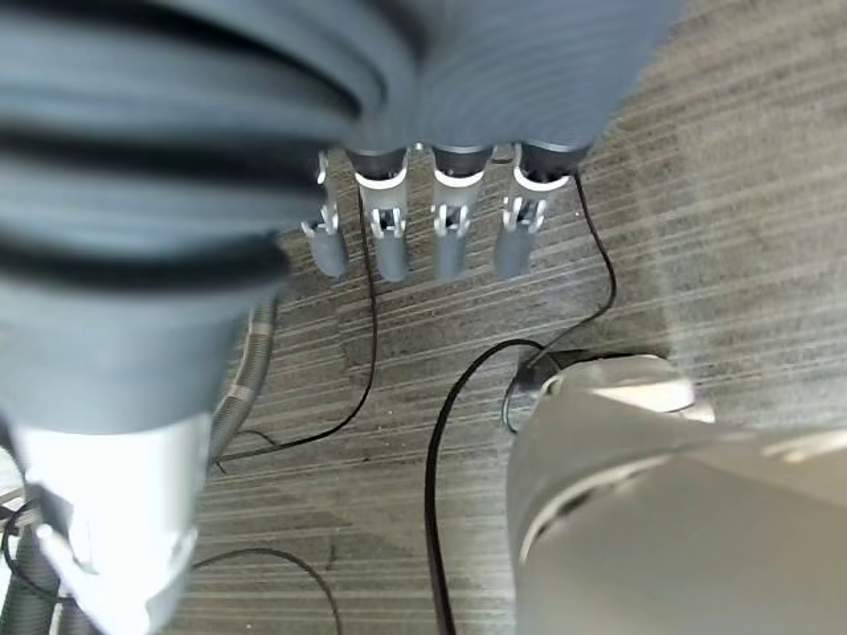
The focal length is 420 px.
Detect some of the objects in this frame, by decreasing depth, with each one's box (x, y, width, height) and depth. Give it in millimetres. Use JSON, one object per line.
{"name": "corrugated grey hose", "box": [209, 299, 68, 168], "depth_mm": 613}
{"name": "beige plastic object", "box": [508, 356, 339, 279], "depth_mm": 154}
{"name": "corrugated grey hose", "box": [0, 0, 418, 325], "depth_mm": 48}

